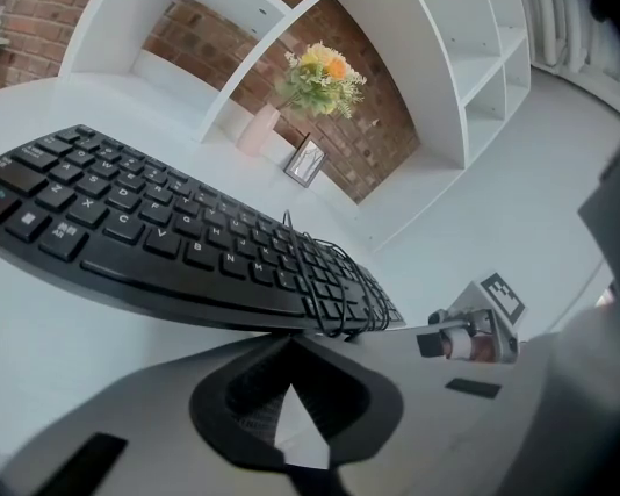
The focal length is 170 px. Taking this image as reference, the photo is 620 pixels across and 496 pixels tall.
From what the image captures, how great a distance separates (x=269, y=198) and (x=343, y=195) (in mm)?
489

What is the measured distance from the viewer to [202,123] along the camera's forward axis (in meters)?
0.205

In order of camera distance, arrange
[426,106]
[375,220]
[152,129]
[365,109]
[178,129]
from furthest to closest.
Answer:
[375,220] → [365,109] → [426,106] → [178,129] → [152,129]

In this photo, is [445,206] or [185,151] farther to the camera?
[445,206]

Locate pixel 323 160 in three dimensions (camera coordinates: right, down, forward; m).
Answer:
(0.050, -0.299, 0.568)

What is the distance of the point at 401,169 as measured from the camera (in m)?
0.711

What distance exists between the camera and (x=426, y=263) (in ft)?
1.952

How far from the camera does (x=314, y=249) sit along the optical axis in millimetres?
160

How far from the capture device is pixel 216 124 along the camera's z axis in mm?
348

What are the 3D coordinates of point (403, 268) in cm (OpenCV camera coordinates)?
(35.8, 8.0, 64.0)

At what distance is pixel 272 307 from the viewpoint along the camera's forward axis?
9.5 centimetres

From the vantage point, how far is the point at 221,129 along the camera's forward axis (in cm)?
35.1

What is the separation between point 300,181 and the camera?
56.2cm

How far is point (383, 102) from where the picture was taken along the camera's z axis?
0.549 metres

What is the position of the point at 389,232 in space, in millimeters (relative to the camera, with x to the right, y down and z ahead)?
(326, -60, 696)

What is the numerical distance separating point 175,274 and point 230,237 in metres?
0.041

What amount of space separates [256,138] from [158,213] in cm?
35.2

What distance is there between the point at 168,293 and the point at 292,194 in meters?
0.388

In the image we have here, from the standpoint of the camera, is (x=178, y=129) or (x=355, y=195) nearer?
(x=178, y=129)

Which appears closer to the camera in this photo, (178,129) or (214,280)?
(214,280)

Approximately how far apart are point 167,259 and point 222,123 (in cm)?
47.4

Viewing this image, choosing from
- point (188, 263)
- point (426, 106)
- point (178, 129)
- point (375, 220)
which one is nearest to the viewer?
point (188, 263)

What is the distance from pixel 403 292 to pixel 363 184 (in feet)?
1.760
